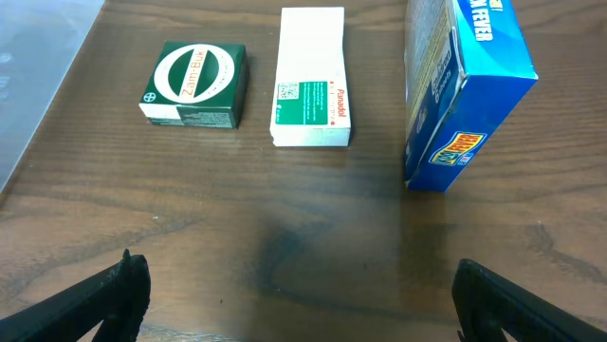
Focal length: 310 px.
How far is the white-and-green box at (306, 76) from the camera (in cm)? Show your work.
True size ≈ 4.7 cm
Endpoints: (276, 76), (345, 76)
Apparent size = 345 − 276 = 69 px
Depth = focal length × true size / apparent size = 310 × 4.7 / 69 = 21.1 cm
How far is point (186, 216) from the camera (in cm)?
19.2
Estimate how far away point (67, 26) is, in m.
0.254
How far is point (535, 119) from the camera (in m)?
0.228
